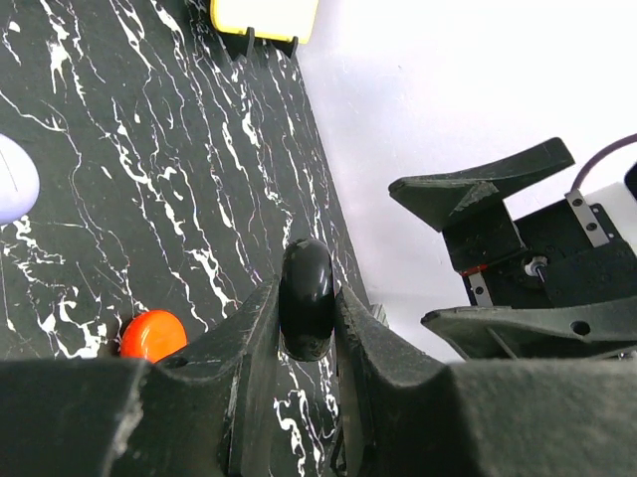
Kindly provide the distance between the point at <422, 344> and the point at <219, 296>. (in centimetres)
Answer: 61.3 centimetres
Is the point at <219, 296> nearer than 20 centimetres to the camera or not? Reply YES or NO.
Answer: NO
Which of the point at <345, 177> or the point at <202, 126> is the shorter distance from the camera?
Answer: The point at <202, 126>
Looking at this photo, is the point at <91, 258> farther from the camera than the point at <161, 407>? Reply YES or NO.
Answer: YES
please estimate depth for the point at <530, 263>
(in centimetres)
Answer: 26.8 centimetres
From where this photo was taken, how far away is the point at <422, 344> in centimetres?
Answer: 84.8 centimetres
